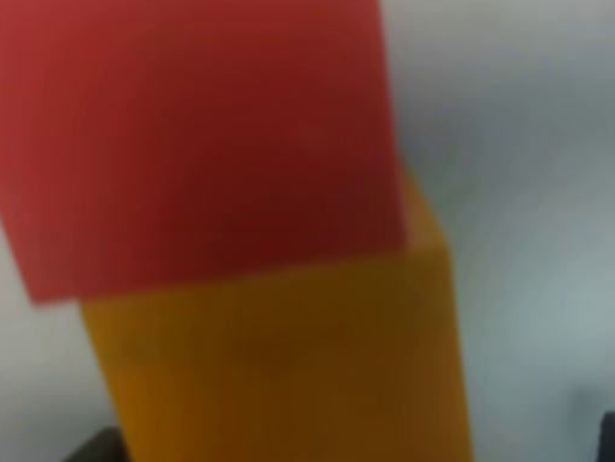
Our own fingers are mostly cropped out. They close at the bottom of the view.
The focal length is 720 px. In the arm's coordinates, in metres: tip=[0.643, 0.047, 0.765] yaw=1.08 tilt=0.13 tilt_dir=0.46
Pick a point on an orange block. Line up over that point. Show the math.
Orange block: pixel (291, 401)
Spot straight below the gripper: (362, 460)
Error right in the image ≈ -0.012 m
Error up in the image ≈ 0.025 m
Image right, in the arm's axes = (cos(yaw), sin(yaw)) = (cos(1.08), sin(1.08)) = (0.471, 0.882)
Image up, in the arm's axes = (-sin(yaw), cos(yaw)) = (-0.882, 0.471)
Move = error right × image right + error up × image up = -0.012 × (0.471, 0.882) + 0.025 × (-0.882, 0.471) = (-0.028, 0.001) m
New position = tip + move = (0.643, 0.047) + (-0.028, 0.001) = (0.615, 0.048) m
Length of the move = √((-0.028)² + 0.001²) = 0.028 m
Lined up already (within 0.02 m)? 0.028 ≥ 0.02, so no
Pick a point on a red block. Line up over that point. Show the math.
Red block: pixel (171, 133)
Spot straight below the gripper: (362, 460)
Error right in the image ≈ -0.024 m
Error up in the image ≈ 0.060 m
Image right, in the arm's axes = (cos(yaw), sin(yaw)) = (cos(1.08), sin(1.08)) = (0.471, 0.882)
Image up, in the arm's axes = (-sin(yaw), cos(yaw)) = (-0.882, 0.471)
Move = error right × image right + error up × image up = -0.024 × (0.471, 0.882) + 0.060 × (-0.882, 0.471) = (-0.064, 0.007) m
New position = tip + move = (0.643, 0.047) + (-0.064, 0.007) = (0.579, 0.054) m
Length of the move = √((-0.064)² + 0.007²) = 0.064 m
Lined up already (within 0.02 m)? 0.064 ≥ 0.02, so no
